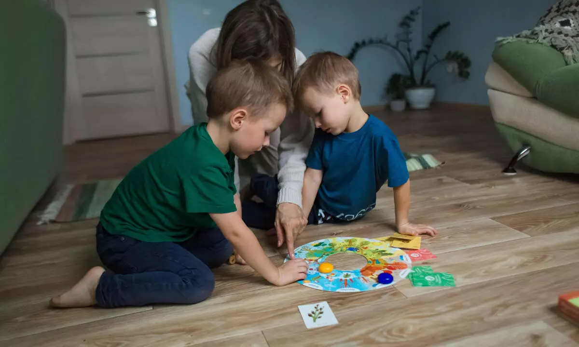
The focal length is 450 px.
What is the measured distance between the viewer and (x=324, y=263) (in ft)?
3.40

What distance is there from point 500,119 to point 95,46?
298 centimetres

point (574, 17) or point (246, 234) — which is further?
point (574, 17)

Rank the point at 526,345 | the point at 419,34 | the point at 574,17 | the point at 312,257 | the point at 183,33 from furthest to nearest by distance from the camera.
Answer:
1. the point at 419,34
2. the point at 183,33
3. the point at 574,17
4. the point at 312,257
5. the point at 526,345

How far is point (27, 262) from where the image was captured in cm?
121

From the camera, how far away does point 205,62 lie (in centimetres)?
135

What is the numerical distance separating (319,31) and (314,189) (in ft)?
9.62

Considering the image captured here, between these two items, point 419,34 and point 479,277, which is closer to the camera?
point 479,277

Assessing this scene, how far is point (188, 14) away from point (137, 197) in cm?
288

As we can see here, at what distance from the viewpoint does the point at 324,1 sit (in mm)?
3881

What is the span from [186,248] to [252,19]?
1.90 ft

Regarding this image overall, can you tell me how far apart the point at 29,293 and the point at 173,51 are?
9.25 feet

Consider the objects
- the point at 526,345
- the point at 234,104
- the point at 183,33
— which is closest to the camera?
the point at 526,345

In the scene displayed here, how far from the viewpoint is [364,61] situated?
413 cm

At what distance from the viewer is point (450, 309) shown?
83cm

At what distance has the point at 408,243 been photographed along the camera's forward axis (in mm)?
1121

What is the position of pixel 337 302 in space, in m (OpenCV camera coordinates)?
(0.09, 0.25, 0.88)

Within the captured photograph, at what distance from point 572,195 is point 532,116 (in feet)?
1.17

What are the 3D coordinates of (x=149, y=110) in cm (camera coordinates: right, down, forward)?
(-115, -52, 370)

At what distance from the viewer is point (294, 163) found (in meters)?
1.29

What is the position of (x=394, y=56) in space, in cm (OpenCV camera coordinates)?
(98, -109, 419)

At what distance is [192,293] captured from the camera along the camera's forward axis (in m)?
0.90

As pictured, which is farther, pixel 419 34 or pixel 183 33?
pixel 419 34
